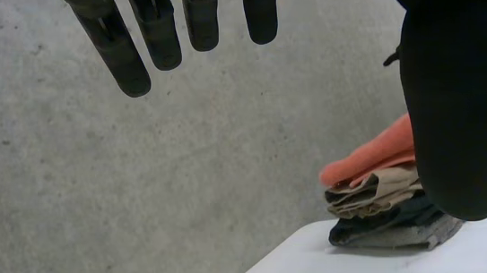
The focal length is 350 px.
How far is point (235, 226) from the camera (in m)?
0.826
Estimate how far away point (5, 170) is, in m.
0.543
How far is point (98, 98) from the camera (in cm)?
66.7
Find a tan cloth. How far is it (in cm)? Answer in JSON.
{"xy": [389, 186], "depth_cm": 55.8}
